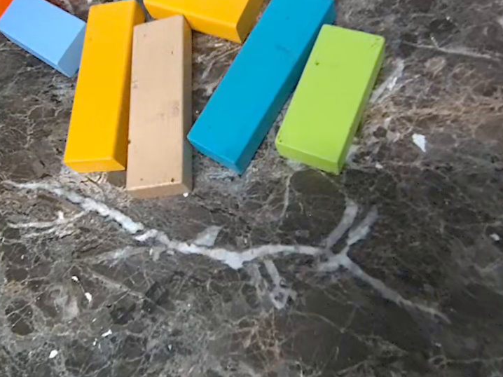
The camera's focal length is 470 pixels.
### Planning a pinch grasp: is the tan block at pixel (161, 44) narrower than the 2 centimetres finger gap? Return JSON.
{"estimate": false}

